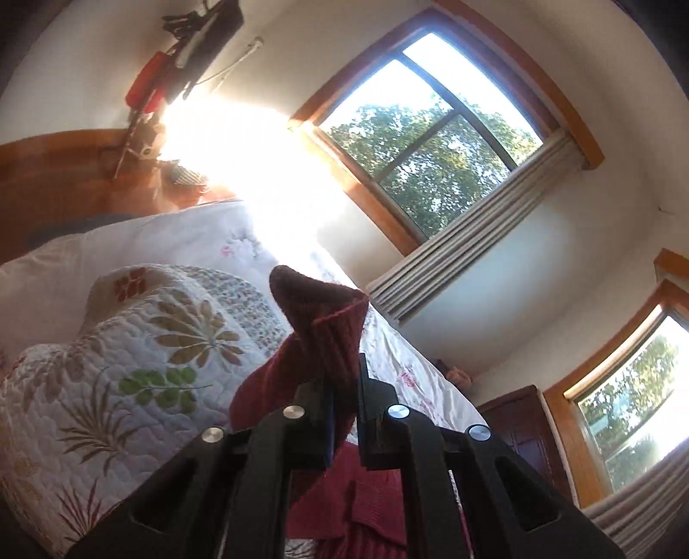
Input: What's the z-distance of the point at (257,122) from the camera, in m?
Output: Approx. 1.630m.
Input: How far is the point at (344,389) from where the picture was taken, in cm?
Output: Approx. 9.8cm.
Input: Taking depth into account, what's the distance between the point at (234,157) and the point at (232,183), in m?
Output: Approx. 0.217m.
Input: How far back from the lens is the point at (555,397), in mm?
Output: Approx. 1277mm.
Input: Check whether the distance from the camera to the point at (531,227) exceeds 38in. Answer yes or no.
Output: Yes.
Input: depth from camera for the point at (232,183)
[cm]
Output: Approx. 180.6cm.
